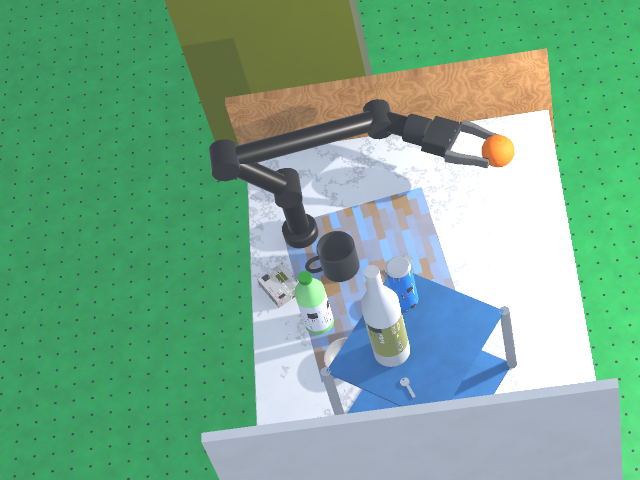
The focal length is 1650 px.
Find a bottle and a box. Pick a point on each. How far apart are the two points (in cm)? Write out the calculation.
Bottle: pixel (313, 304), depth ≈ 363.4 cm
Box: pixel (279, 284), depth ≈ 379.7 cm
Offset across the image ≈ 8.8 cm
Depth offset = 379.7 - 363.4 = 16.3 cm
Distance = √(offset across the image² + depth offset²) = √(8.8² + 16.3²) = 18.5 cm
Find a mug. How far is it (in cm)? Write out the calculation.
Position in the image: (336, 257)
Edges: (326, 277), (348, 234)
Apparent size = √((348 - 326)² + (277 - 234)²) = 48 px
Actual size ≈ 11.1 cm
Distance from the camera = focal length × actual size / apparent size = 1650 × 11.1 / 48 = 381.6 cm
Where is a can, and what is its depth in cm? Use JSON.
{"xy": [402, 282], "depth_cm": 337.8}
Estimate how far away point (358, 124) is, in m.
3.773
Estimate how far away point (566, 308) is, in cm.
366.6
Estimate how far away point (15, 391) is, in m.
4.708
